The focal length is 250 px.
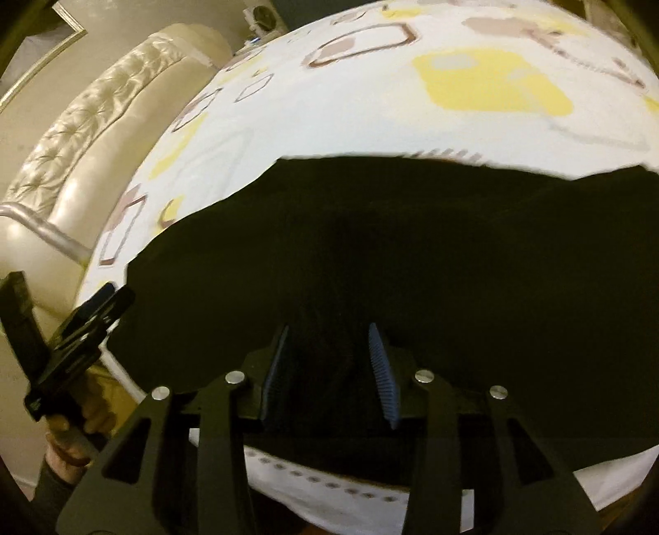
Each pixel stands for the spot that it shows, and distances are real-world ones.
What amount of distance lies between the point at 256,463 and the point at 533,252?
218 mm

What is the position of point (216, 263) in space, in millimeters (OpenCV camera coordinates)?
(-97, -3, 203)

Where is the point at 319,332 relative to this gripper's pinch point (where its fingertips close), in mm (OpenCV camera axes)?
(-7, 0, 8)

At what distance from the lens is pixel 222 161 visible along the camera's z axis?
0.346 metres

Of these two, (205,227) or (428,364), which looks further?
(205,227)

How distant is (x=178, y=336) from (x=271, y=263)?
0.366ft

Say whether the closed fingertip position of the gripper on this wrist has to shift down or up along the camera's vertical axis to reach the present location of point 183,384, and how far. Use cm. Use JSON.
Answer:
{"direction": "down", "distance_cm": 5.9}

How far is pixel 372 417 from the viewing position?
10.7 cm

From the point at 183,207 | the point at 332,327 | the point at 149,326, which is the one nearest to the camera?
the point at 332,327

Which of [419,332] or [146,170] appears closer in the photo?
[419,332]

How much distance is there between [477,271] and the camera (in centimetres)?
11.8

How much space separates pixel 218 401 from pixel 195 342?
0.141 metres

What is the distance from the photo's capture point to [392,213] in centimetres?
15.3

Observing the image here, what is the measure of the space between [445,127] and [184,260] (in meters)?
0.281

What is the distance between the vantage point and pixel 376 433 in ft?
0.340

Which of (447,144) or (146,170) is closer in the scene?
(447,144)

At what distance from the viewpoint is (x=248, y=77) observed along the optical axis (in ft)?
2.011

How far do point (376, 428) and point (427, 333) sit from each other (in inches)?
2.11

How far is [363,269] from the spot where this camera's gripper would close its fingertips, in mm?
42

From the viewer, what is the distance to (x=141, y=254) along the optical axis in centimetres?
29.5

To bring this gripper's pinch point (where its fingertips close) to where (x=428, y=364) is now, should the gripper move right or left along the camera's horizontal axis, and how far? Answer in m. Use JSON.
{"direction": "right", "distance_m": 0.046}

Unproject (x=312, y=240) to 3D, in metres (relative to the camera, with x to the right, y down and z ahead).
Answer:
(-0.011, -0.017, 0.164)

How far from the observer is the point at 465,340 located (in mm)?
107

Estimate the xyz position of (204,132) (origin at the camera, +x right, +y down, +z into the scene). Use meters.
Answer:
(-0.301, -0.321, 0.497)

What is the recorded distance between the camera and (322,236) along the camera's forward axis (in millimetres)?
162

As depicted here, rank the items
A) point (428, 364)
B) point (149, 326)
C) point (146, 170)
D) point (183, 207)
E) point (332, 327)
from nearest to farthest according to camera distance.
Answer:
point (428, 364)
point (332, 327)
point (149, 326)
point (183, 207)
point (146, 170)

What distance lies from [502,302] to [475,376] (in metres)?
0.039
